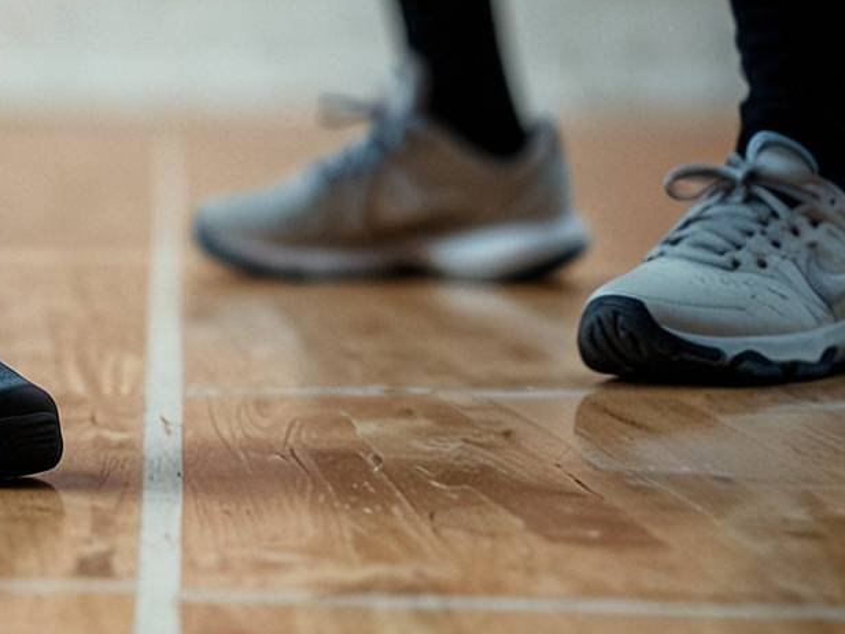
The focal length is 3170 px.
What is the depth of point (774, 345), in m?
2.121
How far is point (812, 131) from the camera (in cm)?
219.3
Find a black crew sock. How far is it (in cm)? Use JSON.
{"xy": [804, 8], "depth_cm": 218.1}
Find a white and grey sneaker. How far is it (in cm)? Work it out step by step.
Position in the image: (405, 205)
Edges: (194, 220), (571, 194)
Span in the image = sqrt((571 - 194)^2 + (220 - 194)^2) = 378 px
True span: about 32.2 cm
Depth = focal length * true span / span in the image = 3170 * 32.2 / 378 = 270.0 cm
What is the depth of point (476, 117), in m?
2.709
